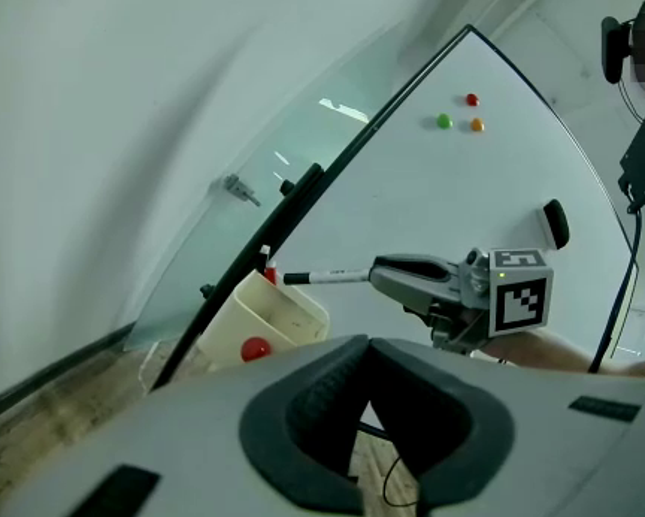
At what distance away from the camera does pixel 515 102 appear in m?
0.318

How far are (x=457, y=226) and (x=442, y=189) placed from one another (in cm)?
7.1

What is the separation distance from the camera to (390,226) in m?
0.336

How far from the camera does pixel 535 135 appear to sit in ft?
1.067

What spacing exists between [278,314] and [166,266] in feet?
2.940

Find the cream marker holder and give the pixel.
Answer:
[265,319]

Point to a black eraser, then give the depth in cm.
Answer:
(554, 224), 31.5 cm

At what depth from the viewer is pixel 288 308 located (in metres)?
0.293

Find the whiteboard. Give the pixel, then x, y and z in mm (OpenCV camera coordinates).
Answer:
[488,187], at (309, -127, 334)

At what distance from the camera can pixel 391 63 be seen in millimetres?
1202

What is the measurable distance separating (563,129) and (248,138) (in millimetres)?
1100

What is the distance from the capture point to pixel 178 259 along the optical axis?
964 millimetres

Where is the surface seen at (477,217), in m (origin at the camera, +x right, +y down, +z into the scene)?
(0.275, -0.068, 0.338)

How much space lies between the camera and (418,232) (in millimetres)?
338

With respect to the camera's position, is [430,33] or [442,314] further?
[430,33]

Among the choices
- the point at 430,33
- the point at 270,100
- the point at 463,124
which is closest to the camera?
the point at 463,124

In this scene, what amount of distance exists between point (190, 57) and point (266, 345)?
57.2cm

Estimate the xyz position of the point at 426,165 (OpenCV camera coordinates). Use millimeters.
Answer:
(172, -156, 329)

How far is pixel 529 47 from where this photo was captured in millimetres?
956

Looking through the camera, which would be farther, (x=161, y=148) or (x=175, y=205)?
(x=175, y=205)
